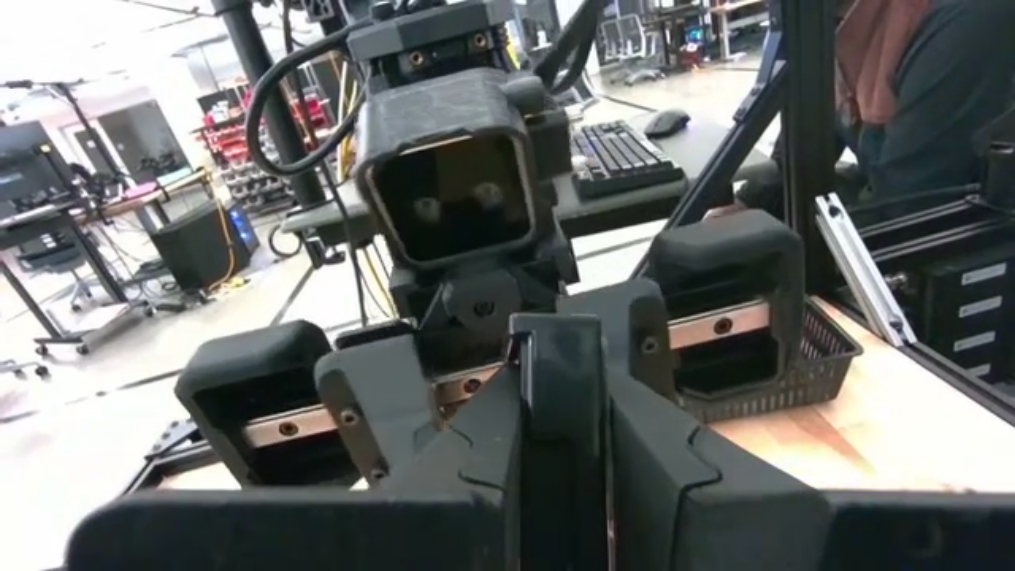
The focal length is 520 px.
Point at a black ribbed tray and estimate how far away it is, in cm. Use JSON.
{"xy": [809, 386], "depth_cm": 38.2}
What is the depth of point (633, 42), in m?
4.732
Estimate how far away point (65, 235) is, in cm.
365.8
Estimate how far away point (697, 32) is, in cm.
470.2
